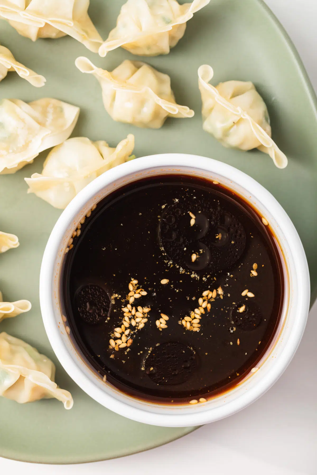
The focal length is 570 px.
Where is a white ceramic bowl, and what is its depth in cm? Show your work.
Pixel: (279, 341)
Endpoints: (52, 229), (294, 351)
Size in the image = sqrt((294 - 52)^2 + (351 - 229)^2) = 271 px
Physical size: about 9.6 cm
Distance = focal length * physical size / size in the image = 570 * 9.6 / 271 = 20.2 cm
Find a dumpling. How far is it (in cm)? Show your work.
Pixel: (136, 93)
Endpoints: (75, 63), (192, 116)
Size in the image = sqrt((192 - 75)^2 + (116 - 63)^2) = 128 px
Physical size: about 5.1 cm
Distance = focal length * physical size / size in the image = 570 * 5.1 / 128 = 22.7 cm
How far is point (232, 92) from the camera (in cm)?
22.4
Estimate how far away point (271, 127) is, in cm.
22.6
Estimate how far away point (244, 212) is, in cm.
21.7
